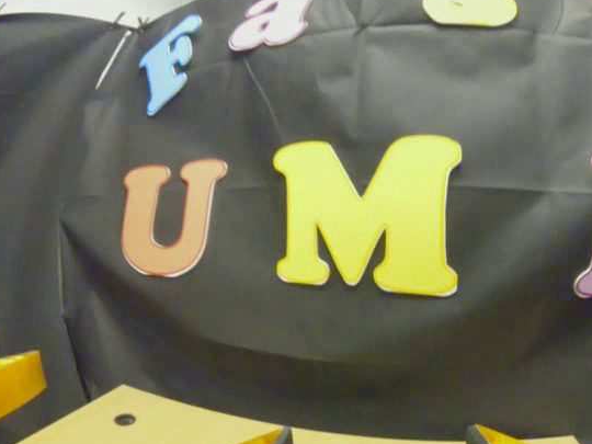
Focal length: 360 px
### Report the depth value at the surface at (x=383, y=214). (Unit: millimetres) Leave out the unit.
596

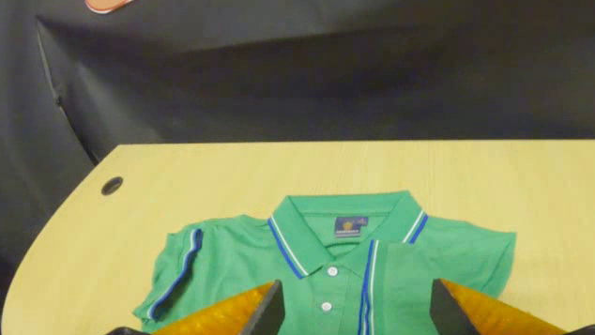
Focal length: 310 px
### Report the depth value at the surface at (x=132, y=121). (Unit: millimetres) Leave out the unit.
687

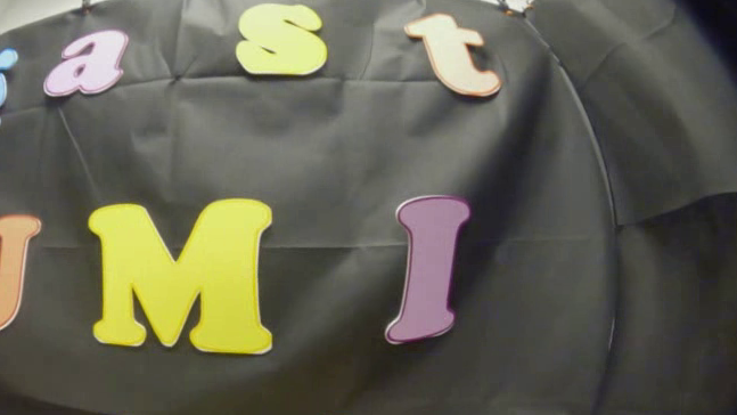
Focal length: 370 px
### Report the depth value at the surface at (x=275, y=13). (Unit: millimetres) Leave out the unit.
782

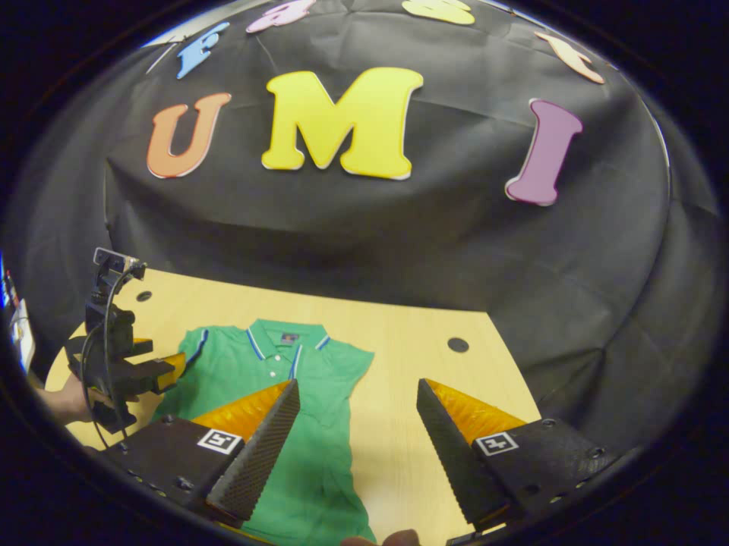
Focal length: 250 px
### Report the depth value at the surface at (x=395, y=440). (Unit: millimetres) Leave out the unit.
290

